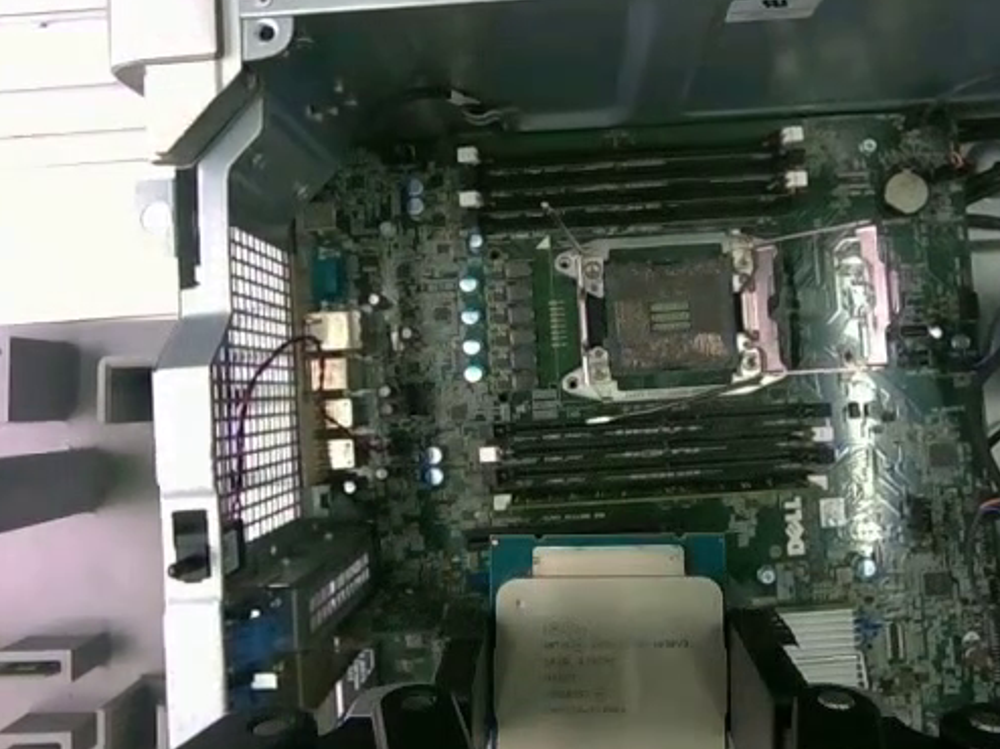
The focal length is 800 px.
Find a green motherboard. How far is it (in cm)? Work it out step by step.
Position in the image: (689, 328)
Edges: (354, 453), (970, 412)
Size in the image = sqrt((970 - 354)^2 + (453 - 412)^2) = 617 px
True size: about 28.5 cm
Distance = focal length * true size / size in the image = 800 * 28.5 / 617 = 37.0 cm
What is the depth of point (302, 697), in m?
0.259
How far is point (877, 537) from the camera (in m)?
0.367
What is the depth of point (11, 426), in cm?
38.4
